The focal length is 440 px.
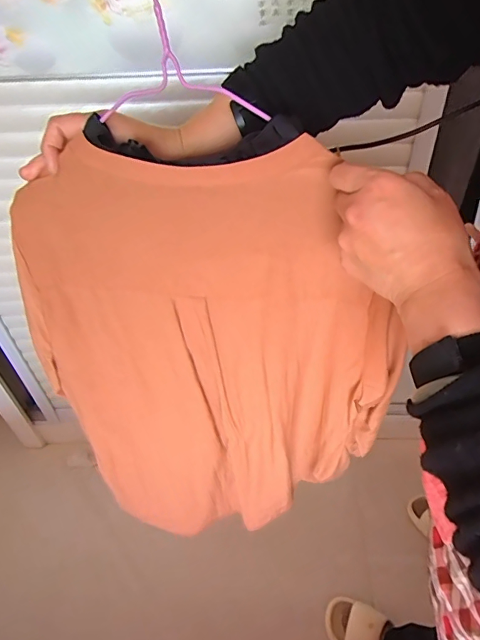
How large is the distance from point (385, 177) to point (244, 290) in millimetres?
176

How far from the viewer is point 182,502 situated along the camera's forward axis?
2.296 feet

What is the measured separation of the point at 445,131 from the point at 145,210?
25.47 inches

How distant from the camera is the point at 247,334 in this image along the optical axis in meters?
0.470

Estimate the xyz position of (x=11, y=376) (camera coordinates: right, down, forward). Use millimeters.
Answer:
(-612, 154, 1213)

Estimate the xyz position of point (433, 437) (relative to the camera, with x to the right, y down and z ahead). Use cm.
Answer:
(10.9, 6.6, 24.1)

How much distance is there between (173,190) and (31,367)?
100.0cm

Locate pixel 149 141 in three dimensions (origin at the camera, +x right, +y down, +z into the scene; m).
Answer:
(-0.079, -0.156, 0.401)

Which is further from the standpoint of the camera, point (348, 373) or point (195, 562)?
point (195, 562)

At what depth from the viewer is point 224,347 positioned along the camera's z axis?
496 mm

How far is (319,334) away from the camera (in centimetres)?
46.2

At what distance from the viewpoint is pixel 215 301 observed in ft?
1.471

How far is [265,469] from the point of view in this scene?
670mm

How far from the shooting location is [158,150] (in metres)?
0.404

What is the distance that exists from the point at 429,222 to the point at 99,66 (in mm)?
647

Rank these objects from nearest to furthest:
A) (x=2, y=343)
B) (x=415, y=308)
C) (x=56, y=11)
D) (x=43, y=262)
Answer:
(x=415, y=308), (x=43, y=262), (x=56, y=11), (x=2, y=343)

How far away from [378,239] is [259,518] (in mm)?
627

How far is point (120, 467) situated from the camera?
646mm

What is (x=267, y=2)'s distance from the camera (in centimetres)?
66.8

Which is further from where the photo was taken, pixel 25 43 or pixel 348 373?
pixel 25 43

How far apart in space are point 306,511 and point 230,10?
4.688 ft

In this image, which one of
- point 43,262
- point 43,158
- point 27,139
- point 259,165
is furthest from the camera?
point 27,139
